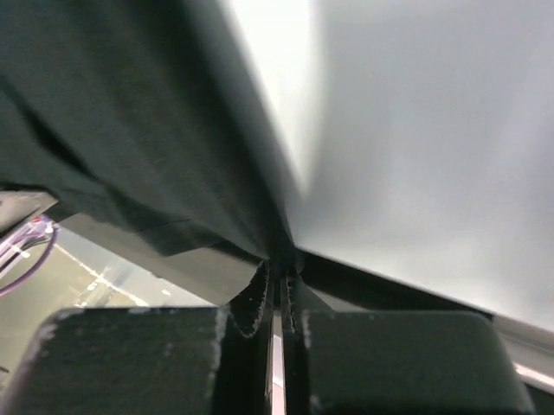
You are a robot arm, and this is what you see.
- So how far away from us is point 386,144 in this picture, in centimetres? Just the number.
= 9.6
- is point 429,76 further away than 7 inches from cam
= No.
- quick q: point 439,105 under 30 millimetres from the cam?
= No.
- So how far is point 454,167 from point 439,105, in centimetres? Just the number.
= 2.1
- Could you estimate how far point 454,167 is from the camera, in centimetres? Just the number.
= 9.1
